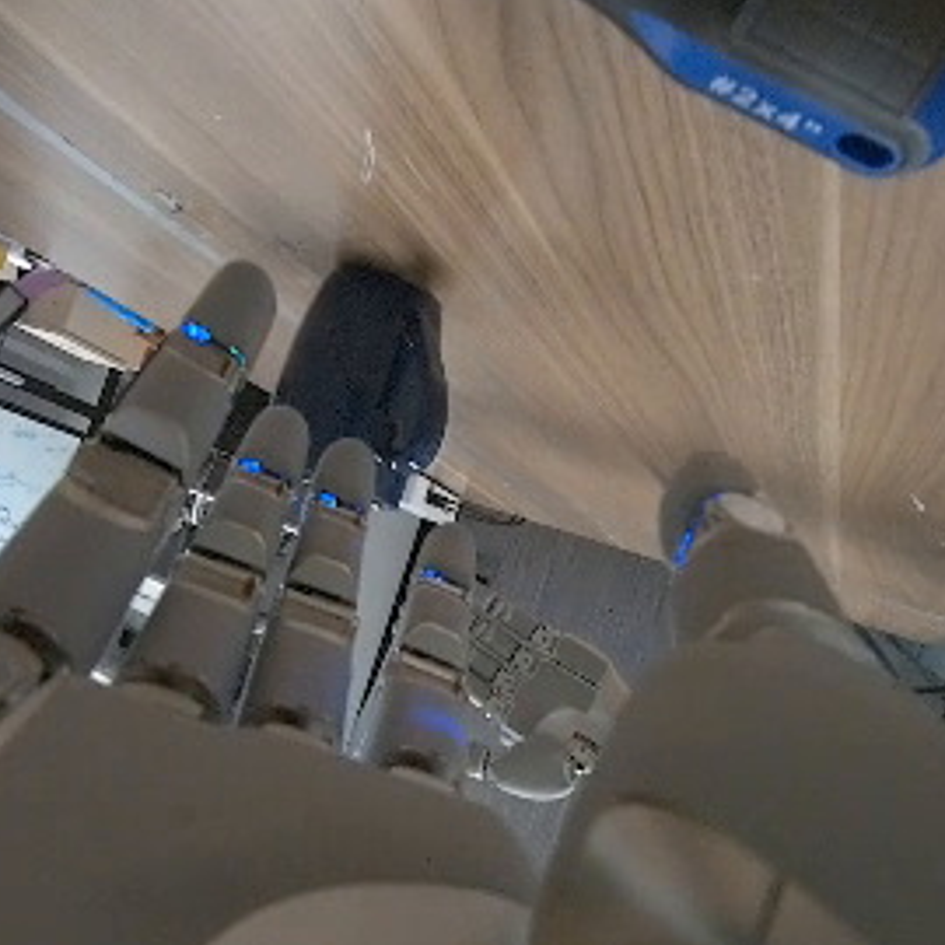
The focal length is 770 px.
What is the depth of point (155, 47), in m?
0.272
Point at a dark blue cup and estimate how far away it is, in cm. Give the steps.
Pixel: (372, 348)
Edges: (299, 343), (447, 414)
Span in the image = sqrt((447 - 299)^2 + (414 - 343)^2) = 164 px
Physical span ≈ 8.4 cm
Distance from the camera = focal length * physical span / span in the image = 770 * 8.4 / 164 = 39.4 cm
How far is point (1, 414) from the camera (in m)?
2.155
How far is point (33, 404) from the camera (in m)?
2.213
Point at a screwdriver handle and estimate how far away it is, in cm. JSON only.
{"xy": [799, 8], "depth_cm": 13.2}
